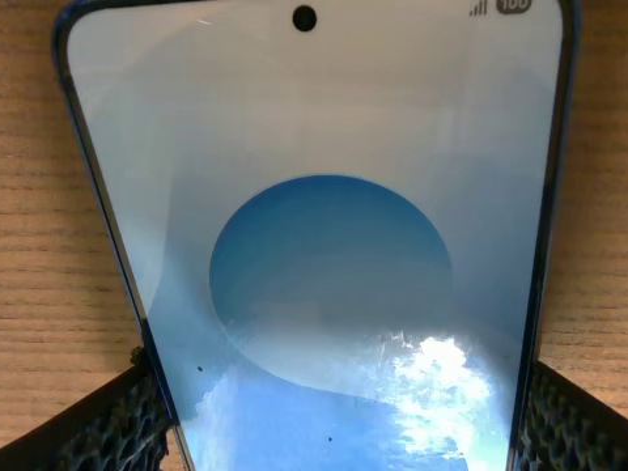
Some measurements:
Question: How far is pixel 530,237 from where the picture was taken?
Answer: 7 cm

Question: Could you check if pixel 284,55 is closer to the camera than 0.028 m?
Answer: Nope

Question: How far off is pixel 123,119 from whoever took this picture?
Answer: 7 cm

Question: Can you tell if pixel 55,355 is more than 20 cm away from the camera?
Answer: Nope

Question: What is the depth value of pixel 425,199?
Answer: 7 cm

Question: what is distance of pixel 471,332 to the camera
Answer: 8 cm

